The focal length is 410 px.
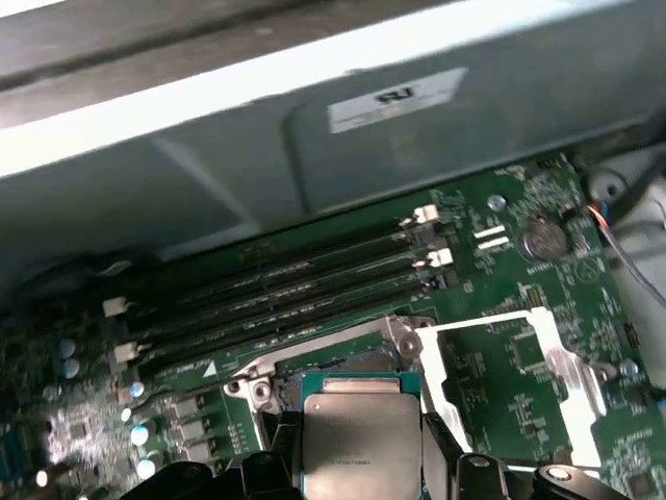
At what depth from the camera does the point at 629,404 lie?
19.4cm

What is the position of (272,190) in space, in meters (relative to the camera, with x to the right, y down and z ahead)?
(-0.020, -0.021, 0.133)

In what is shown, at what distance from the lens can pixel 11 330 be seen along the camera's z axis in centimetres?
19.2

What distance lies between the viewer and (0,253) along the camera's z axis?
0.124m

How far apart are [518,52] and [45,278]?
0.169m

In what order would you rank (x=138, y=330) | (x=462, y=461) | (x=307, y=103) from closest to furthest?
(x=307, y=103) < (x=462, y=461) < (x=138, y=330)

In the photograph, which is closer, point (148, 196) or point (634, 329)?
point (148, 196)

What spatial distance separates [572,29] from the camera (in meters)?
0.084

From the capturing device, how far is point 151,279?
19.4cm

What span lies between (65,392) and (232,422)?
79 mm

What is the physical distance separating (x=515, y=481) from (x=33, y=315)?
0.210 meters

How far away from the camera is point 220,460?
18.7cm

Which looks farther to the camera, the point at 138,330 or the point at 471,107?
the point at 138,330

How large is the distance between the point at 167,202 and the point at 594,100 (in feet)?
0.492

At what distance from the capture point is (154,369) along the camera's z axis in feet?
0.620

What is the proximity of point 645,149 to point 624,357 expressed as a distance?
115 mm

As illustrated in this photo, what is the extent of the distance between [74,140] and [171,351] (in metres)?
0.158

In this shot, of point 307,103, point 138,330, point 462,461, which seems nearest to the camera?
point 307,103

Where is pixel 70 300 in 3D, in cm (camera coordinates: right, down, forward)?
(-12.5, 2.2, 19.3)

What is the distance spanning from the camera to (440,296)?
0.645 feet

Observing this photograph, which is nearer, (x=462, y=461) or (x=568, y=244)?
(x=462, y=461)

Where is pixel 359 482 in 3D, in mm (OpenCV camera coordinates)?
(9, 78, 141)

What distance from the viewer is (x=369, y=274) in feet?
0.634
